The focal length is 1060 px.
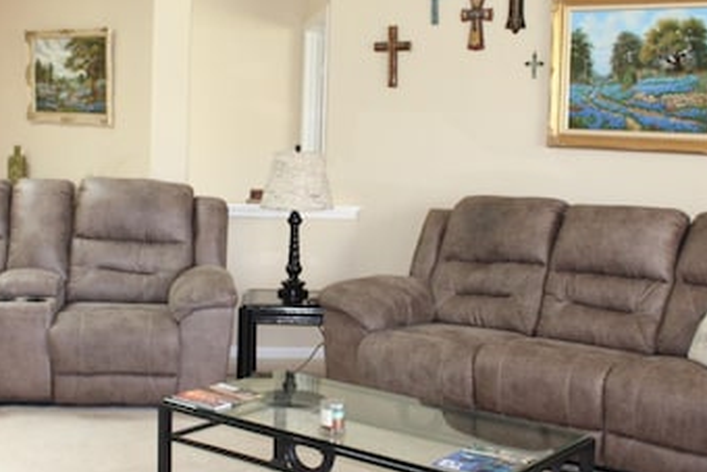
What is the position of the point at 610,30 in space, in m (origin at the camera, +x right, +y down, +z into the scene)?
(1.21, -0.97, 5.04)

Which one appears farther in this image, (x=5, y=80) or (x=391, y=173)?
(x=5, y=80)

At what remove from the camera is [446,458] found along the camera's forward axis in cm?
305

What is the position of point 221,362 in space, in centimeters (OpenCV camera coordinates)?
(-58, 55, 463)

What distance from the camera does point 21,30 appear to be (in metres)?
8.11

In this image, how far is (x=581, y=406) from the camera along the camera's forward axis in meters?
4.00

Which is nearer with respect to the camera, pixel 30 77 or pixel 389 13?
pixel 389 13

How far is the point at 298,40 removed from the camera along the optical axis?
23.0ft

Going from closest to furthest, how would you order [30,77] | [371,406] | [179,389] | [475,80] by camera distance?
1. [371,406]
2. [179,389]
3. [475,80]
4. [30,77]

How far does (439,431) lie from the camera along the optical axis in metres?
3.35

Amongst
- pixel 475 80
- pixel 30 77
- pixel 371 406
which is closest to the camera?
pixel 371 406

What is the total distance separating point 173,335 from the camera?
4.58 m

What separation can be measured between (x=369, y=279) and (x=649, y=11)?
1.80 m

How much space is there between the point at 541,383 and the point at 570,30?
75.3 inches

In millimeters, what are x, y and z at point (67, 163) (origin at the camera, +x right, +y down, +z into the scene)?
(-2143, -546, 7903)

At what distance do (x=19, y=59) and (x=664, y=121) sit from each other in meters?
5.21

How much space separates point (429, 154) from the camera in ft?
18.3

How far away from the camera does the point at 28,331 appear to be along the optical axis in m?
4.51

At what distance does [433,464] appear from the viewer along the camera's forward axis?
2.99 metres

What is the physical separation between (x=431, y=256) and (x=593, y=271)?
0.80 metres

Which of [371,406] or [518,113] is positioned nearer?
[371,406]

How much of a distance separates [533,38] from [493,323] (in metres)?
1.48

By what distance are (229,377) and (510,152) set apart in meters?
1.80
